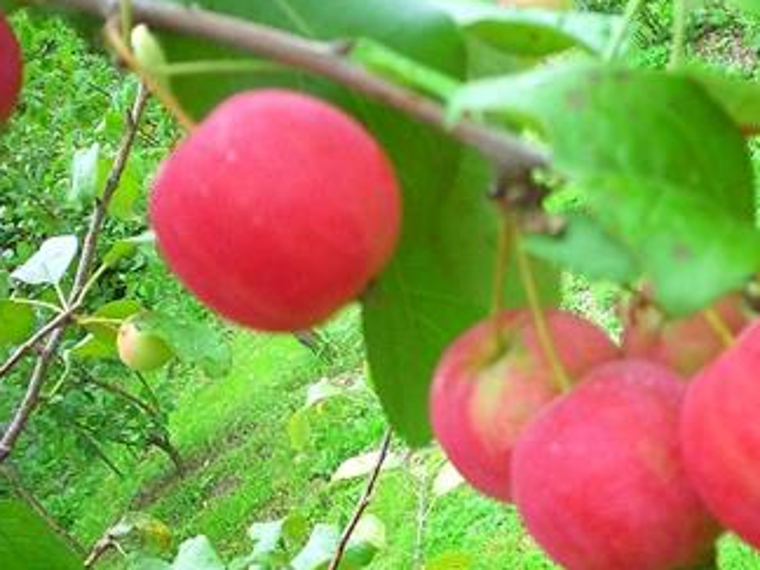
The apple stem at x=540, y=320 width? 0.2 cm
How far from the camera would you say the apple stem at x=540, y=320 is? 36.8 cm
